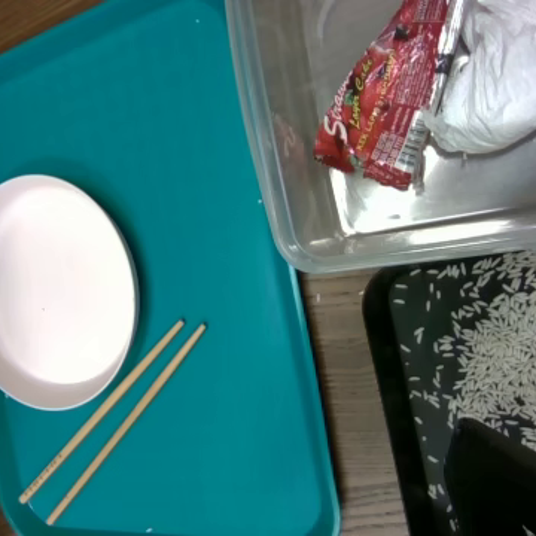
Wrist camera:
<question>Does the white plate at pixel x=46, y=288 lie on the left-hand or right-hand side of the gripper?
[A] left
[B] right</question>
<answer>[A]</answer>
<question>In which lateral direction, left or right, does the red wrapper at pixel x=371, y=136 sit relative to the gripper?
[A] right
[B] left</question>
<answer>[A]</answer>
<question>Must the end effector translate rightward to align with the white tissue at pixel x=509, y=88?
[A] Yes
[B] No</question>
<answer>[A]</answer>
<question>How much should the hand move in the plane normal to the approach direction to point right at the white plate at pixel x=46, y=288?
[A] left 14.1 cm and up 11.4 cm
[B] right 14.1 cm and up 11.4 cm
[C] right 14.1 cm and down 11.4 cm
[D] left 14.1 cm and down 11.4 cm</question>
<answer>[D]</answer>
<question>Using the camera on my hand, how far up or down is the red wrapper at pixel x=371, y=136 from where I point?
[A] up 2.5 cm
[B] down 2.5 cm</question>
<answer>[A]</answer>
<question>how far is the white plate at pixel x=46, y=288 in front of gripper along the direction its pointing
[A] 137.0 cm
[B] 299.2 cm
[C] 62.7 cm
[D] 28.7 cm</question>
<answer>[D]</answer>
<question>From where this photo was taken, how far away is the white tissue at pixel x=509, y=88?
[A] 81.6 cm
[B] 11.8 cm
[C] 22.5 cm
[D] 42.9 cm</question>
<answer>[C]</answer>
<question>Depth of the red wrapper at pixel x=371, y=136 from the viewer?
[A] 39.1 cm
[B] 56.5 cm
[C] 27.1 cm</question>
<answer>[C]</answer>
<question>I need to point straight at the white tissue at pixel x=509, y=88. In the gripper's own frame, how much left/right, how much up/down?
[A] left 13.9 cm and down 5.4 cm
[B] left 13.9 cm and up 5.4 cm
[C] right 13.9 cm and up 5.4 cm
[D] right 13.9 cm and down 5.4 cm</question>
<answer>[C]</answer>
